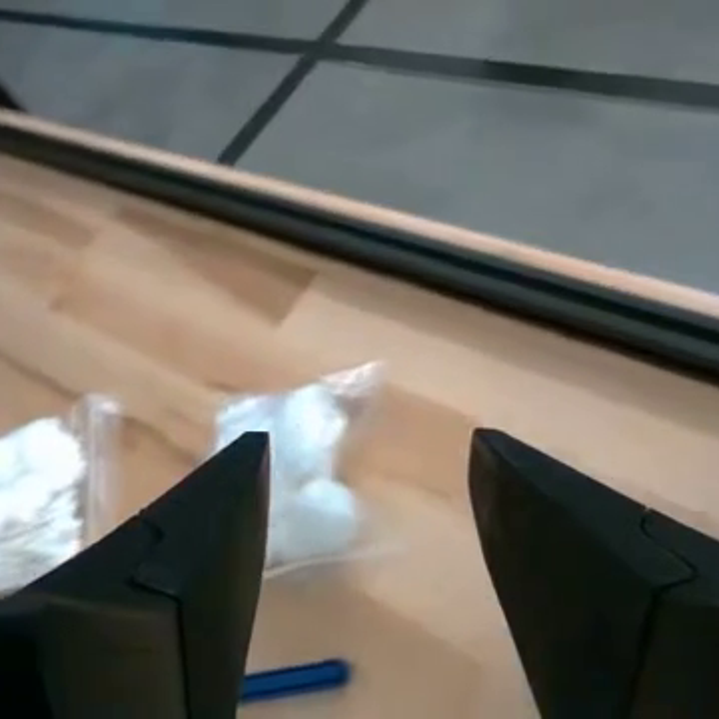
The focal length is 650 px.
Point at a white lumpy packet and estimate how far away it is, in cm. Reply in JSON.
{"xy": [308, 416], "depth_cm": 27.2}
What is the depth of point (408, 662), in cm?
24.5
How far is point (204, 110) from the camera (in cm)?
199.0
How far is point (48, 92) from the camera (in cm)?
240.2
